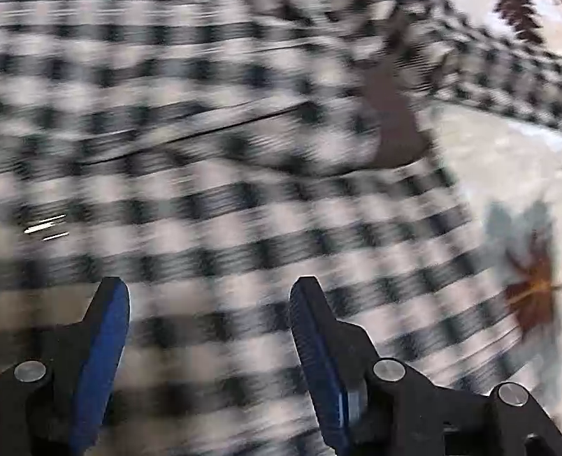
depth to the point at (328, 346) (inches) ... 3.6
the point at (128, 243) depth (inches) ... 6.9
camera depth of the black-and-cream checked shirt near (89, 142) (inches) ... 7.4
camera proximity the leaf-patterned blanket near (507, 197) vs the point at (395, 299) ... point at (395, 299)
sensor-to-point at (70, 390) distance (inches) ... 2.8
